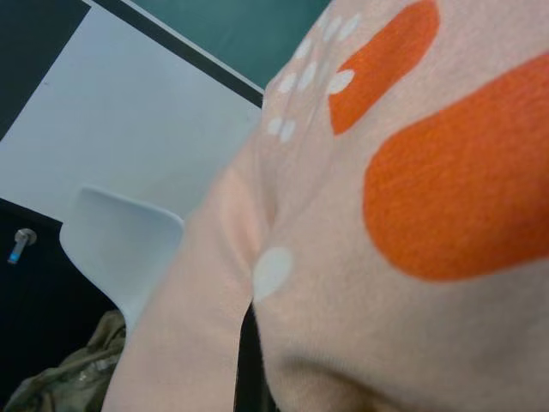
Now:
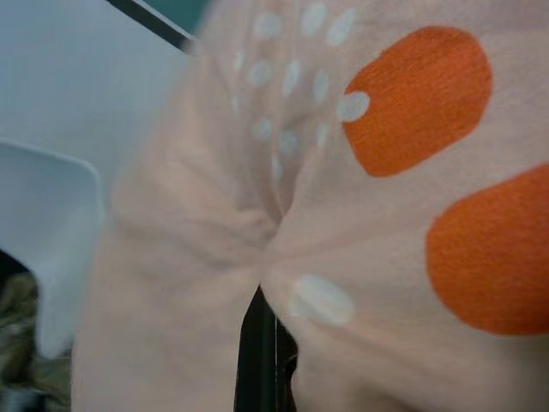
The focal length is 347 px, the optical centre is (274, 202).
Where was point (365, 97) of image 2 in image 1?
moved
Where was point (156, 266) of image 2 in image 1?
hidden
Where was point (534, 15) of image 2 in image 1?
out of view
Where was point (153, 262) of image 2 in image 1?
hidden
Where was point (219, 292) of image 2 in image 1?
out of view
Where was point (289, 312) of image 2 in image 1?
out of view
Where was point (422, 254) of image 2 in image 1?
moved
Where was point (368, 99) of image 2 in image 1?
moved
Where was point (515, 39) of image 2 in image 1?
out of view
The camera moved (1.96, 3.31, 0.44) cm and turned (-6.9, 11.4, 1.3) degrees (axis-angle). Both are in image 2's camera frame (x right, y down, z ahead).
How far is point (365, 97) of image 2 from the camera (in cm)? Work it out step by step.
Match in image 1: it moved, so can't triangulate
Depth by eye ≈ 6.6 cm
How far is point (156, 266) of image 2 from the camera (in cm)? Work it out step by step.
Match in image 1: hidden, so can't triangulate
Depth by eye ≈ 13.8 cm
